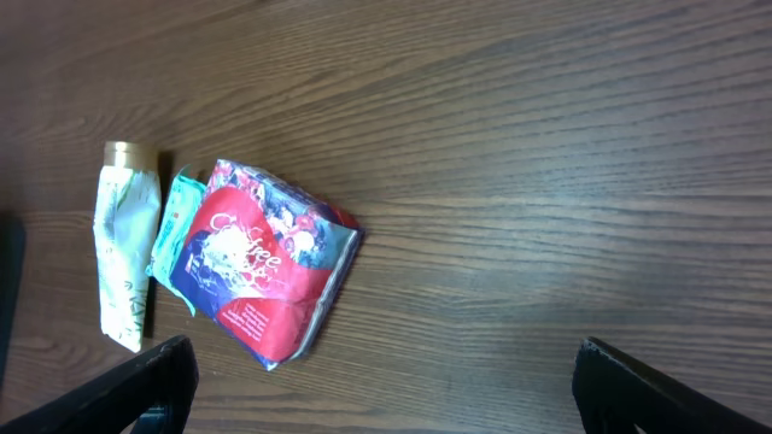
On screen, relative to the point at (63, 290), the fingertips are lower.
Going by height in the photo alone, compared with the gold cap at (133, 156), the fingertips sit lower.
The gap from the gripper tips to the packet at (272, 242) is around 0.21 m.
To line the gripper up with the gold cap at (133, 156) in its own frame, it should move 0.25 m to the left and 0.04 m down.
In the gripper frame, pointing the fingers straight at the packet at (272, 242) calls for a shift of 0.08 m to the left and 0.07 m down.
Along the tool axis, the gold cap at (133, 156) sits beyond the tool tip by 0.30 m.
